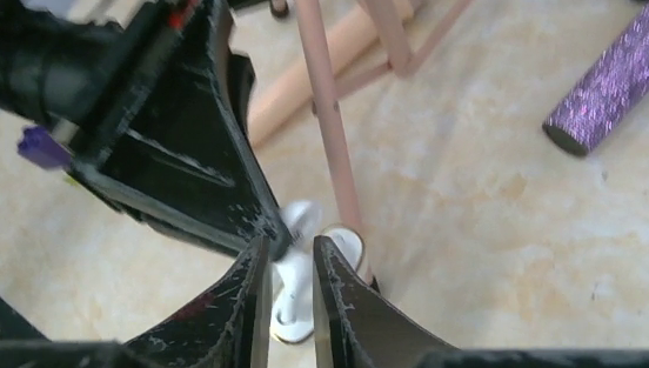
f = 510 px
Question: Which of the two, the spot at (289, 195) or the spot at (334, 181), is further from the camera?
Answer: spot at (289, 195)

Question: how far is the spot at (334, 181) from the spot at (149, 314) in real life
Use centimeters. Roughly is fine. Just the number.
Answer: 24

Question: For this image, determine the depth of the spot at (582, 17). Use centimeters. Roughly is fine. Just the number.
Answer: 41

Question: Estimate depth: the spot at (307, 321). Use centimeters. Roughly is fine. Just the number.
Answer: 20

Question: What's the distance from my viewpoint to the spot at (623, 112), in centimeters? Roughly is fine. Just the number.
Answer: 34

